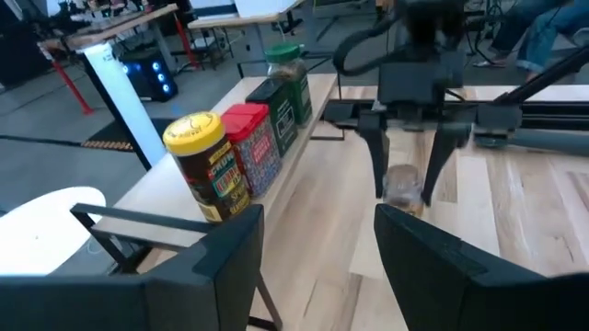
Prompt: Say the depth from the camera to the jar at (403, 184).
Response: about 0.31 metres

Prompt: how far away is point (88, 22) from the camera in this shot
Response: about 3.27 metres

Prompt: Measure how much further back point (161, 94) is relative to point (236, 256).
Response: about 3.38 metres

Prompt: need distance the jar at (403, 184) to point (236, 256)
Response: about 0.27 metres

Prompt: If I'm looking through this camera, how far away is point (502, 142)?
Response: about 0.52 metres

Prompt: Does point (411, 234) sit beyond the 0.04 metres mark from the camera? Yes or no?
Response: yes

